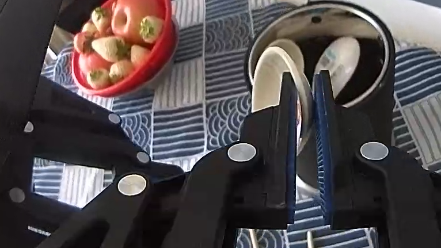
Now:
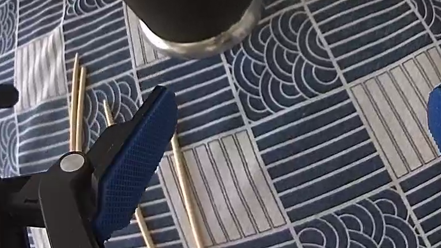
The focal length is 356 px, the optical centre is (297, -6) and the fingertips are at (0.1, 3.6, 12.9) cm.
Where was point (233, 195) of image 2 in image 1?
out of view
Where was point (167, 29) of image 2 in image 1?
[311, 176]
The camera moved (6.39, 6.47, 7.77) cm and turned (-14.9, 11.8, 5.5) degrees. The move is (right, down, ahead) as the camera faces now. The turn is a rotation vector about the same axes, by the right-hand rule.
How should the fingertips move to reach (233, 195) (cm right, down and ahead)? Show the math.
Same point in image 1: out of view, so can't triangulate
Estimated depth ≈ 20.3 cm
Right of the camera ≈ -4.2 cm
Down from the camera ≈ 13.1 cm
From the fingertips = (right, down, depth) - fingertips = (-4.2, 13.1, 20.3) - (0.1, 3.6, 12.9) = (-4.3, 9.5, 7.4) cm
If I closed now, would that point be between the fingertips? no
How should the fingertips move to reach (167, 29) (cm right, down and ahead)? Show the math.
Same point in image 1: (311, 176)
Lens distortion: too large to triangulate
Estimated depth ≈ 24.2 cm
Right of the camera ≈ -9.3 cm
Down from the camera ≈ 2.5 cm
From the fingertips = (right, down, depth) - fingertips = (-9.3, 2.5, 24.2) - (0.1, 3.6, 12.9) = (-9.4, -1.1, 11.3) cm
If I closed now, would that point be between the fingertips? no
